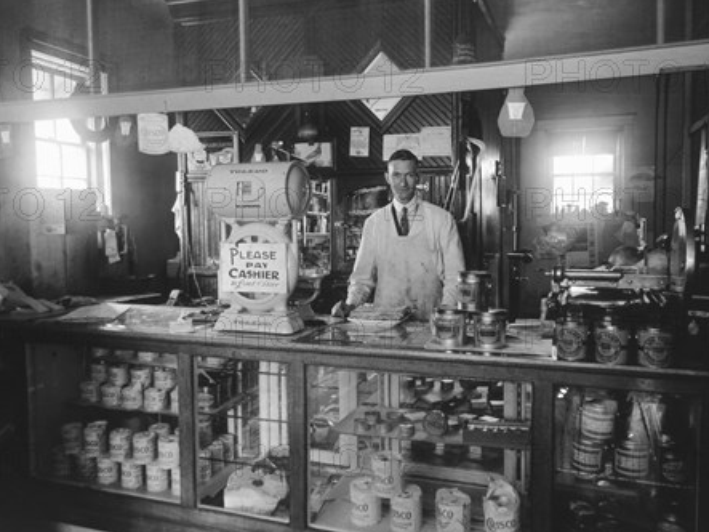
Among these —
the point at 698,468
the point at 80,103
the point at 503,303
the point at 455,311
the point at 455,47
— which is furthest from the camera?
the point at 503,303

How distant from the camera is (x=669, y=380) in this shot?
2123mm

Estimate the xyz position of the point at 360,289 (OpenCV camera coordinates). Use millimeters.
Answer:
(38, 134, 3624)

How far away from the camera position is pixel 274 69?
6.28 meters

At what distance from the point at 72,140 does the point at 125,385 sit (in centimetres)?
425

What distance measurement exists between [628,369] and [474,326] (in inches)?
23.6

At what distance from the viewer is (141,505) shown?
115 inches

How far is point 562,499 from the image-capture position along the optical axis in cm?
276

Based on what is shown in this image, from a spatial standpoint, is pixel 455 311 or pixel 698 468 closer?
pixel 698 468

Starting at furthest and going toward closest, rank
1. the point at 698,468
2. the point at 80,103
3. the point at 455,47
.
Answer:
the point at 455,47 > the point at 80,103 > the point at 698,468

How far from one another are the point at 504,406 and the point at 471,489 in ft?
1.55

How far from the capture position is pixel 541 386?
228cm

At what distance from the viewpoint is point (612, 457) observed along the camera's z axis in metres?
2.46

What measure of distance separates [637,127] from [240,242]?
5750 millimetres

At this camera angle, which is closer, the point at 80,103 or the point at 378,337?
the point at 378,337

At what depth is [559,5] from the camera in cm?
736

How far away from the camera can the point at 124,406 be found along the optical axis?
321 cm

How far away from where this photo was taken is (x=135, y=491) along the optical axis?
302 cm

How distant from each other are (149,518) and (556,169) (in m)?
5.93

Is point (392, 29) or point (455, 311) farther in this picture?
point (392, 29)

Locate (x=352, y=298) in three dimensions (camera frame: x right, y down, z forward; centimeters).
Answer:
(-1, 18, 351)

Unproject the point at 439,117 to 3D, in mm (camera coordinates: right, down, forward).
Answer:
(769, -1339, 5689)

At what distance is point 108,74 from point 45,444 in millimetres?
5411
